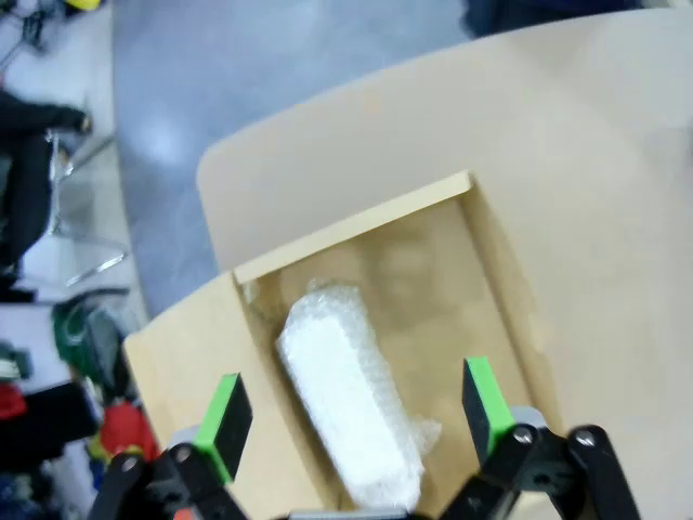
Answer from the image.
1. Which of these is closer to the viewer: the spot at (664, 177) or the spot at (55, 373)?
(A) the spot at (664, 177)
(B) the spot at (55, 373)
A
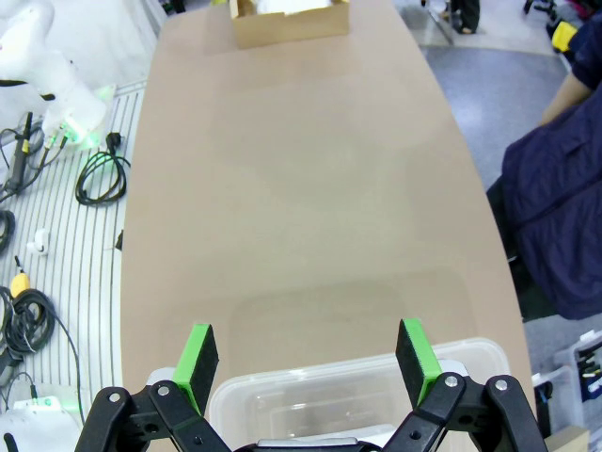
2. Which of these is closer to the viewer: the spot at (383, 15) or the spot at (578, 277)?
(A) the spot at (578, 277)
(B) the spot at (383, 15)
A
